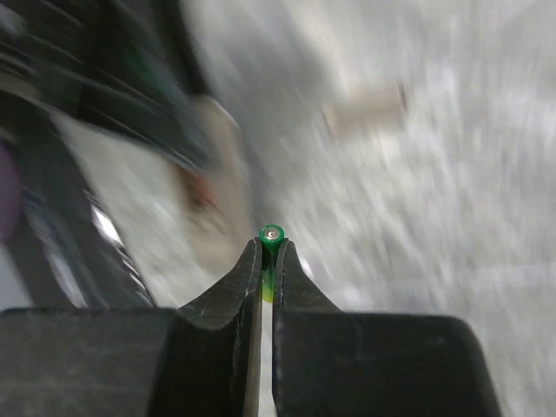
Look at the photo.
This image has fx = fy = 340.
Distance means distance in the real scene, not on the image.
the point at (42, 97) to the point at (384, 195) straight line: 0.208 m.
depth of the point at (204, 173): 0.196 m.
greater camera distance (the point at (384, 195), the point at (82, 41)): The point at (384, 195).
